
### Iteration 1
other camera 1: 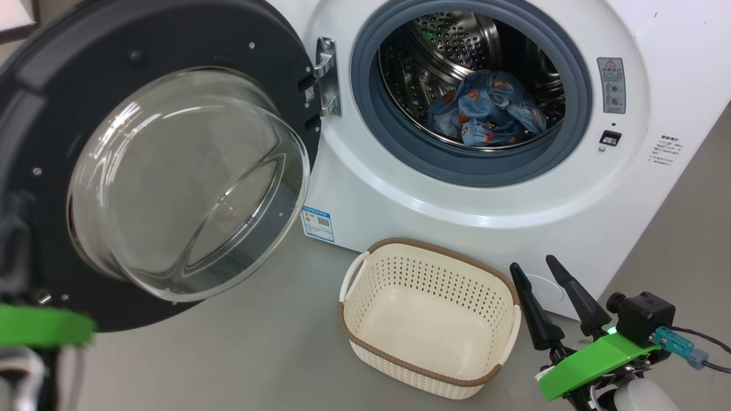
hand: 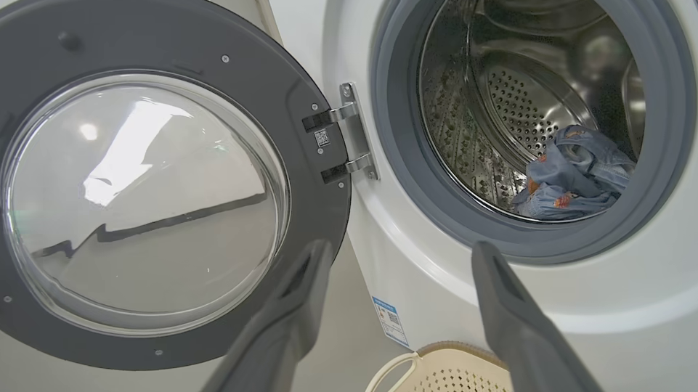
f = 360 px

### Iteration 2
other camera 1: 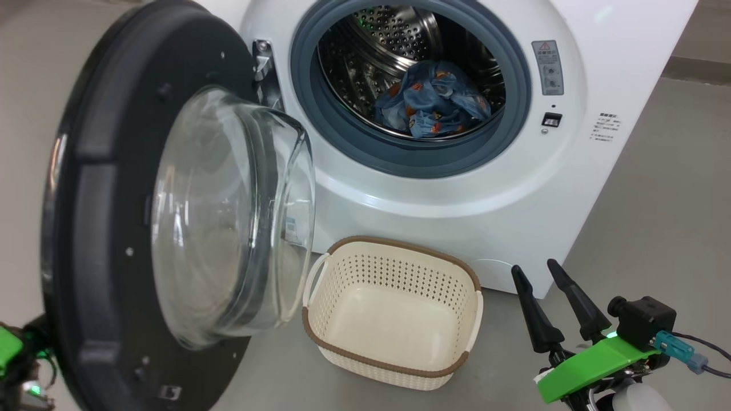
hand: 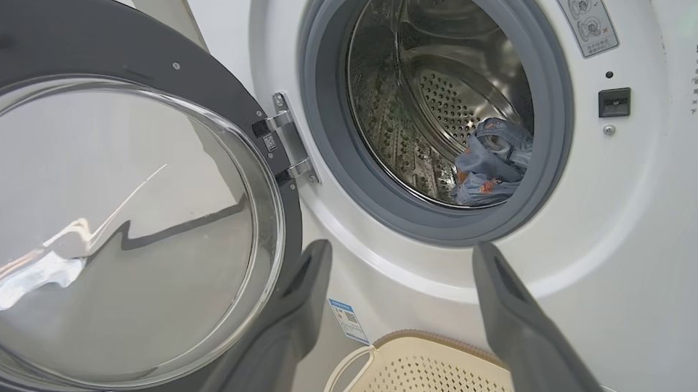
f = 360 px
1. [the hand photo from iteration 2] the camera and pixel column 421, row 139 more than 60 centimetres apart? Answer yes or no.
Yes.
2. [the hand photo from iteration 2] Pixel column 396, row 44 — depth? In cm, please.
67
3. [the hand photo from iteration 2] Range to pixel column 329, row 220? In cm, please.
57
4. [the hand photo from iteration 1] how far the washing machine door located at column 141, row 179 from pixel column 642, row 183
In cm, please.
49
